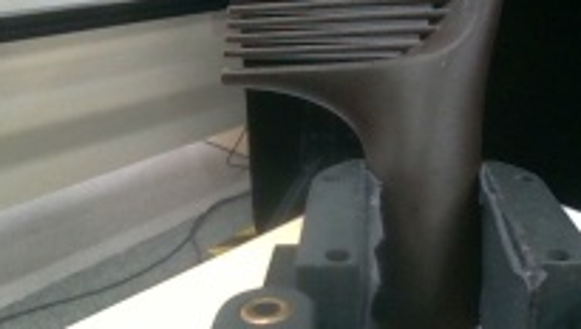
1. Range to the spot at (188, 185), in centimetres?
It's 205.8cm away.
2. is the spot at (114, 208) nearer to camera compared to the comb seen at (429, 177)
Nope.
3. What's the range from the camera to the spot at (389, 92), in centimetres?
Close to 8.4cm.
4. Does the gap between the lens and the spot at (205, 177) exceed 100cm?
Yep.
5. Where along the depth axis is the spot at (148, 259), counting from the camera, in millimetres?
Roughly 1689mm from the viewpoint.
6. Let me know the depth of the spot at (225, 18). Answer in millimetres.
1656mm from the camera.
